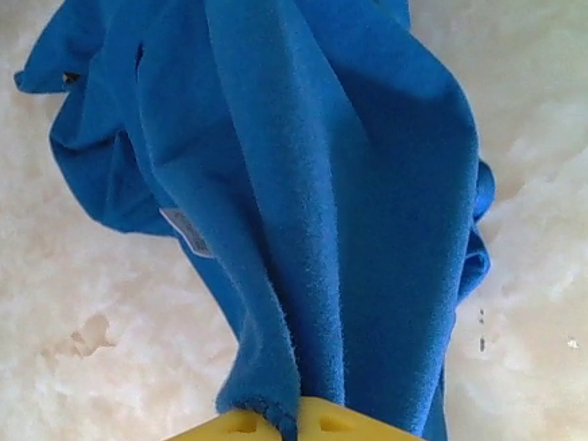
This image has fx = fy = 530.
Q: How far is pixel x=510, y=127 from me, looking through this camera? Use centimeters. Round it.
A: Looks like 27 cm.
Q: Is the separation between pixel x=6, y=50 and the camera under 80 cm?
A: yep
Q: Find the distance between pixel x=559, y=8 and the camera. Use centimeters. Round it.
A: 26 cm or so.
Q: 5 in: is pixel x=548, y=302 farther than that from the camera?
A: yep
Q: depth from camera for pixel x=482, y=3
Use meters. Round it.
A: About 0.28 m.
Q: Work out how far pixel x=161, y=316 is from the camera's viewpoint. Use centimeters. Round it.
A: About 35 cm.
